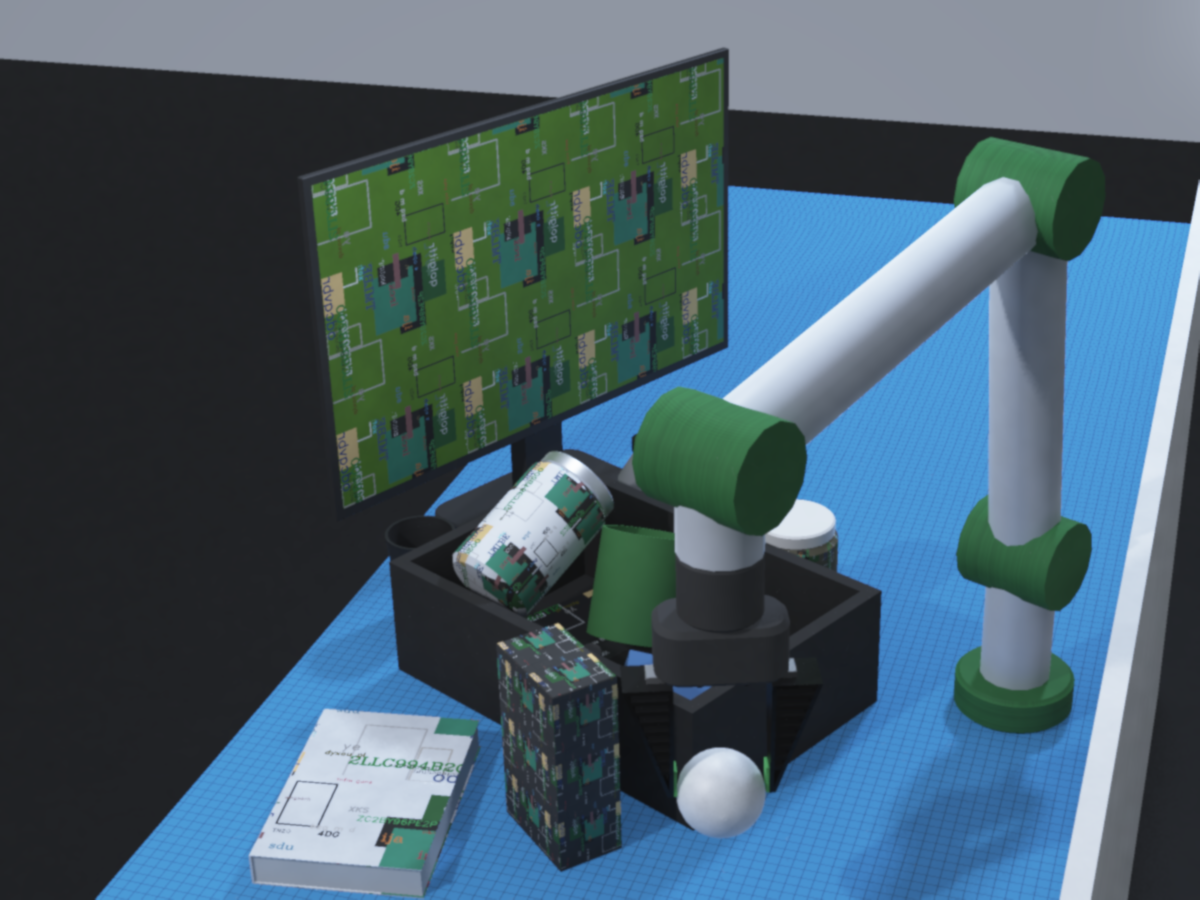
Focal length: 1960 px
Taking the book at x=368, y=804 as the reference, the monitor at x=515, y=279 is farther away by 0.37 m.
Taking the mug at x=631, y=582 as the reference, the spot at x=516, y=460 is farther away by 0.35 m.
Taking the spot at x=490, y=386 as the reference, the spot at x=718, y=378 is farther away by 0.43 m.
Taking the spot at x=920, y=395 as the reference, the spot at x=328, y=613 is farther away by 1.19 m.
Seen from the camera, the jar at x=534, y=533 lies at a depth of 1.80 m.
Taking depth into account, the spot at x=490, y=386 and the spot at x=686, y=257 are 0.31 m apart.
